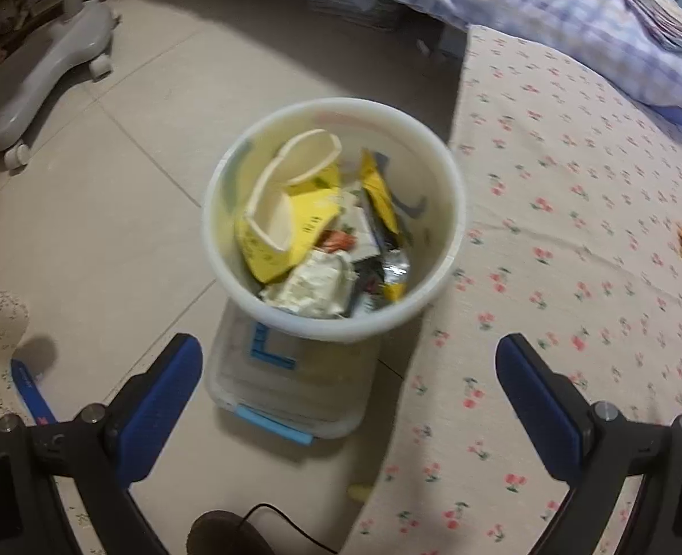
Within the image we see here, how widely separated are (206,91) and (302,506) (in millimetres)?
799

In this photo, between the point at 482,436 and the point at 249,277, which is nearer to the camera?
the point at 482,436

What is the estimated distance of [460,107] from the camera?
28.2 cm

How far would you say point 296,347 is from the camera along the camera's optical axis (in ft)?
1.278

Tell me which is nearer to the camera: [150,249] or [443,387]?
[443,387]

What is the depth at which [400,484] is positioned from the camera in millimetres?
180

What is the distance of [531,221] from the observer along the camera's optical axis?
9.30 inches

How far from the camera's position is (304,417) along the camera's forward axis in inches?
14.13

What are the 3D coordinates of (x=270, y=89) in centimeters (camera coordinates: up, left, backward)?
(39.6, 15.3, -66.4)

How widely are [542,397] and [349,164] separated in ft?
0.877

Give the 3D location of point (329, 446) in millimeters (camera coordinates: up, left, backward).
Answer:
(-242, 18, -462)

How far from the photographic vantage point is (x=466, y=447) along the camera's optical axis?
18.3 centimetres

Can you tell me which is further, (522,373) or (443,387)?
(443,387)

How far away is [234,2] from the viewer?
78.7 cm

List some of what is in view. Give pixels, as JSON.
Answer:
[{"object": "clear box", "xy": [293, 394]}, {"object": "white bin", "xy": [442, 245]}]

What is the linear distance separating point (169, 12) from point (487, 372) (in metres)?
1.200

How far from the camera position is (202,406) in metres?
0.460

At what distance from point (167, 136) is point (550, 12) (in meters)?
0.714
